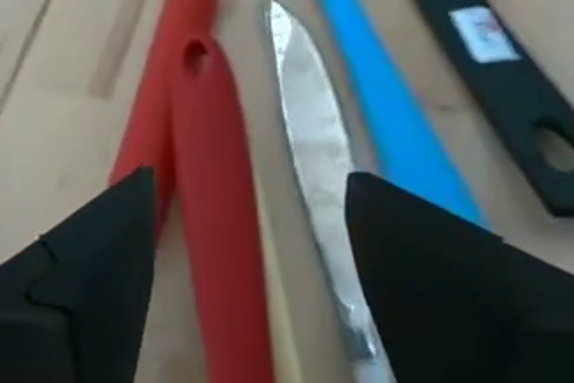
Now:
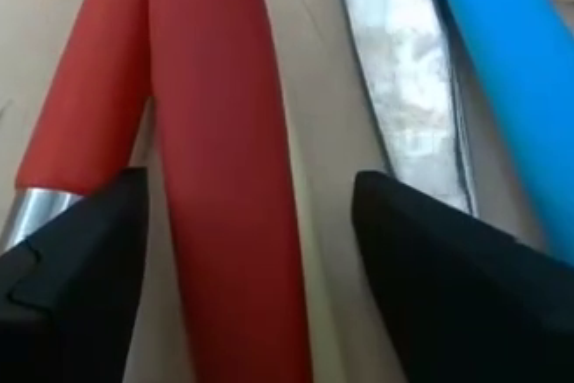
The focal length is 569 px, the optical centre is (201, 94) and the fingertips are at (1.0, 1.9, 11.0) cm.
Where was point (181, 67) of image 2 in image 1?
[193, 160]
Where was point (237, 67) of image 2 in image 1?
[221, 165]
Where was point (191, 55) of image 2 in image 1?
[199, 153]
